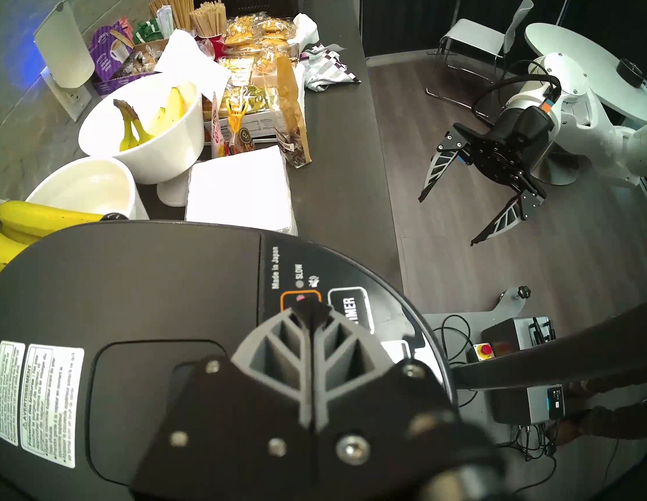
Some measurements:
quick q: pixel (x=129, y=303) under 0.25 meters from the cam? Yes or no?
yes
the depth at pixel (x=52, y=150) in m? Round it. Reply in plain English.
The distance from the camera to pixel (x=52, y=150) is 0.39 meters.
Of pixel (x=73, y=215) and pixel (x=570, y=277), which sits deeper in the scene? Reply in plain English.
Between pixel (x=73, y=215) and pixel (x=570, y=277), the greater distance from the camera belongs to pixel (x=570, y=277).
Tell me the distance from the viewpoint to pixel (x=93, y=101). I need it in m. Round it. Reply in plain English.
The depth of pixel (x=93, y=101) is 0.47 meters.
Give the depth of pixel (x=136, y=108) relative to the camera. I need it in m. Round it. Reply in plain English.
The distance between the lens and pixel (x=136, y=108) is 0.47 meters.
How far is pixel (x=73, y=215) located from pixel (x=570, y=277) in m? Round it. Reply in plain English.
Going straight from pixel (x=73, y=215) to pixel (x=570, y=277) covers 1.97 meters.
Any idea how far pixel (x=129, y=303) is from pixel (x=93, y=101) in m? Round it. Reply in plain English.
The straight-line distance between pixel (x=129, y=303) and pixel (x=93, y=101) is 0.61 meters.
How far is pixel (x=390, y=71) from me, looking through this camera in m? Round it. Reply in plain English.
Pixel (x=390, y=71) lies at roughly 2.15 meters from the camera.
